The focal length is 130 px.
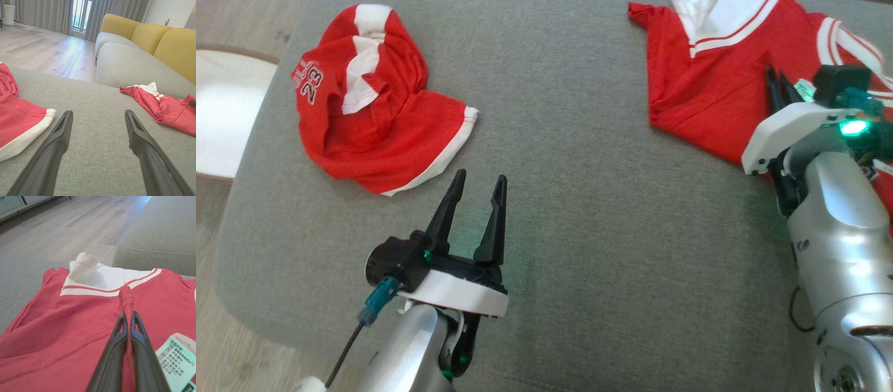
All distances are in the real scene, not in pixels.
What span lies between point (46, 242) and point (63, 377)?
1.448 metres

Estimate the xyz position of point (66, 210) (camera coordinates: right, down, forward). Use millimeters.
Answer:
(-425, -1174, 2090)

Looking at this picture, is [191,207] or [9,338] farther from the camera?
[191,207]

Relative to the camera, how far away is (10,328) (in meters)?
0.139

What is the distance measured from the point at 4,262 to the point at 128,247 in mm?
278

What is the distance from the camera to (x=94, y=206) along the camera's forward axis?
6.543 feet

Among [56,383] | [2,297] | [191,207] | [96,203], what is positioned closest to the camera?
[56,383]

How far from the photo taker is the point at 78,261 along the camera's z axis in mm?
170

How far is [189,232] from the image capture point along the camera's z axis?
0.289m

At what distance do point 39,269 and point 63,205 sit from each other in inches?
98.44

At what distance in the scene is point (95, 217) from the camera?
5.362 feet

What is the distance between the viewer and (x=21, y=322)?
0.469ft

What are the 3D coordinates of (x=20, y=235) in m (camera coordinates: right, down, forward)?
(-0.807, -0.614, 1.654)

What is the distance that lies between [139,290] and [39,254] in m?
1.212

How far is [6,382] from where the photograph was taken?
105mm

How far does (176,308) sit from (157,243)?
234 mm

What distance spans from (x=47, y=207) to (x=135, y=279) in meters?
2.755

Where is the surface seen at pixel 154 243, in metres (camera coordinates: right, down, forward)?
(0.136, -0.122, 0.312)

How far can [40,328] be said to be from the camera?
0.417 feet

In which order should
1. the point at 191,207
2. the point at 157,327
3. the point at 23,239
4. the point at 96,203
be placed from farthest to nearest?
the point at 96,203
the point at 23,239
the point at 191,207
the point at 157,327

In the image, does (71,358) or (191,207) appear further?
(191,207)

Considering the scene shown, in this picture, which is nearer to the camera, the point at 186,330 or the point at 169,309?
the point at 186,330

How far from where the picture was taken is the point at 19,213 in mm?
2124
